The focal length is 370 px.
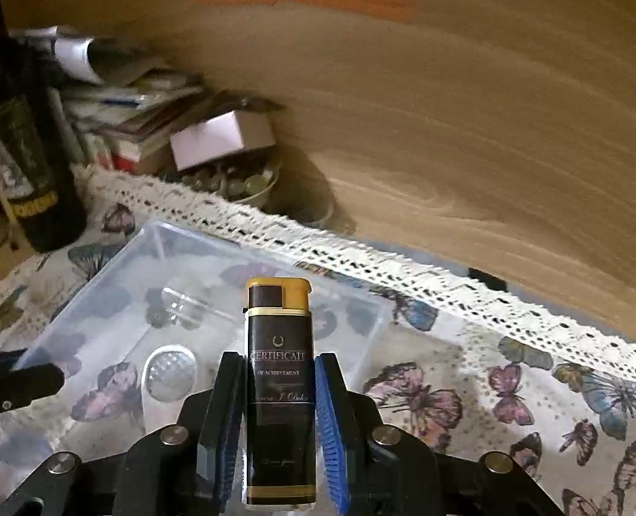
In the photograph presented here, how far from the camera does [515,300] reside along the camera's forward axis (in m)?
0.27

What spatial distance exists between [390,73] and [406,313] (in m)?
0.20

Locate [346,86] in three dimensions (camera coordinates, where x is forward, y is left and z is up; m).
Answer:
(0.300, -0.027, 0.149)

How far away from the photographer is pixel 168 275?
0.905 ft

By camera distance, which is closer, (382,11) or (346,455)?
(346,455)

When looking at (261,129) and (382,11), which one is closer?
(382,11)

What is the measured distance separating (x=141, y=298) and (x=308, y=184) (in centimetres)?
19.8

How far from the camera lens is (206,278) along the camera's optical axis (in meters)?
0.28

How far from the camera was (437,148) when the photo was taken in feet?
1.00

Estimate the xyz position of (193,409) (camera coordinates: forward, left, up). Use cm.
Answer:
(8.4, 3.1, -3.8)

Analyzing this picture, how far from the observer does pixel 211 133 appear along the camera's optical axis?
11.46 inches

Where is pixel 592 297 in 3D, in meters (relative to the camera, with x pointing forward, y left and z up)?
(0.316, -0.295, -0.037)

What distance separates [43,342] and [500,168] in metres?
0.36

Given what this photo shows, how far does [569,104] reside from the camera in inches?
9.11

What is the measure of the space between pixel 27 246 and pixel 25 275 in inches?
2.16

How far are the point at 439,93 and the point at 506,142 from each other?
0.07 metres

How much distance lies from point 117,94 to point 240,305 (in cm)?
21.2

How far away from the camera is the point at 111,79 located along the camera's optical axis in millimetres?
278

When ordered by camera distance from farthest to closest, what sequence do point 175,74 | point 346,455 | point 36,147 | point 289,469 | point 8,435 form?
point 175,74
point 36,147
point 8,435
point 289,469
point 346,455

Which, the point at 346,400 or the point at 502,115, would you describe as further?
the point at 502,115

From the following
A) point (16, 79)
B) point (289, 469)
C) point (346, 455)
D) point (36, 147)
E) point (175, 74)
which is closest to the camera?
point (346, 455)

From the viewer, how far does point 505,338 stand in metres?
0.27

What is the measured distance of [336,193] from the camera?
1.216 feet
